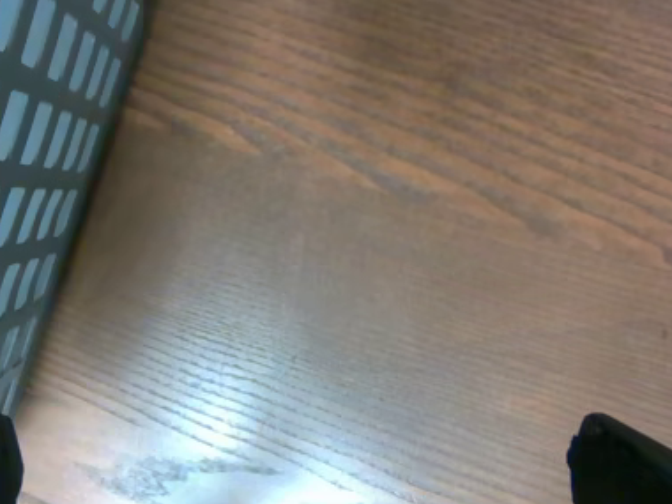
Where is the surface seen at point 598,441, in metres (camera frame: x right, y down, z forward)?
(0.038, 0.028, 0.088)

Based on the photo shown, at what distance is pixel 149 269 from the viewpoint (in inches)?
13.74

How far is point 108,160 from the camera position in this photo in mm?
346

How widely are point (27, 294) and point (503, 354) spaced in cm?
27.0

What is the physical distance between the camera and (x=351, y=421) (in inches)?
13.94

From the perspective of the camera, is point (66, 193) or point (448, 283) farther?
point (448, 283)

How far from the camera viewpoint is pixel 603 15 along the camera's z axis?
34.3 centimetres

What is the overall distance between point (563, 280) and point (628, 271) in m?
0.038

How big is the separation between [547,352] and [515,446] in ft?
0.196

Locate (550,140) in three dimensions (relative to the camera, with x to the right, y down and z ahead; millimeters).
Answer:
(125, -65, 346)

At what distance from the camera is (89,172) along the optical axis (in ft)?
1.022

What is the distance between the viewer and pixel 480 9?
34.3 cm

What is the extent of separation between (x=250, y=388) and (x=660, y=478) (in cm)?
29.9

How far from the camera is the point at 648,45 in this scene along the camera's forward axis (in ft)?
1.129

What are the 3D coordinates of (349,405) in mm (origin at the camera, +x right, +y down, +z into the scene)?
(7, 94, 354)

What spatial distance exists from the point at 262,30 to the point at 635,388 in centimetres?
30.8

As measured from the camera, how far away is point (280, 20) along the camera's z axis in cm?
34.2

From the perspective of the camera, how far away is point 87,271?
349 mm

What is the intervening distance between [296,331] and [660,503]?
286mm

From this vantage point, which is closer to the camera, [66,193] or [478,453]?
[66,193]
